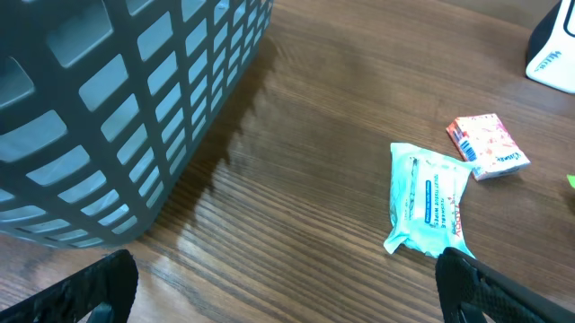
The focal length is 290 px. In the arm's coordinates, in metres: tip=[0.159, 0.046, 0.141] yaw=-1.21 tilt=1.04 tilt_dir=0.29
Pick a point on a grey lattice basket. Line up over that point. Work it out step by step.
Grey lattice basket: pixel (122, 68)
Spot straight below the gripper: (261, 314)
Offset right in the picture ≈ -0.076 m
Offset up in the picture ≈ 0.082 m
Picture right, in the arm's axes = (cos(yaw), sin(yaw)) = (cos(-1.21), sin(-1.21)) = (0.353, -0.936)
Picture up, in the arm's axes = (-sin(yaw), cos(yaw)) = (0.936, 0.353)
Move = offset right · picture right + offset up · picture up = -0.076 · (0.353, -0.936) + 0.082 · (0.936, 0.353) = (0.050, 0.100) m
Target = tip + move = (0.159, 0.046) + (0.050, 0.100) = (0.209, 0.146) m
Length of the move = √(0.050² + 0.100²) = 0.112 m
Lined up to begin with (within 0.02 m)? 0.112 ≥ 0.02, so no
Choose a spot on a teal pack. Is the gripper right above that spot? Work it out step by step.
Teal pack: pixel (429, 175)
Spot straight below the gripper: (261, 314)
Offset right in the picture ≈ 0.152 m
Offset up in the picture ≈ 0.119 m
Picture right, in the arm's axes = (cos(yaw), sin(yaw)) = (cos(-1.21), sin(-1.21)) = (0.353, -0.936)
Picture up, in the arm's axes = (-sin(yaw), cos(yaw)) = (0.936, 0.353)
Move = offset right · picture right + offset up · picture up = 0.152 · (0.353, -0.936) + 0.119 · (0.936, 0.353) = (0.165, -0.100) m
Target = tip + move = (0.159, 0.046) + (0.165, -0.100) = (0.324, -0.054) m
Length of the move = √(0.165² + (-0.100)²) = 0.193 m
Lined up (within 0.02 m)? 0.193 ≥ 0.02, so no
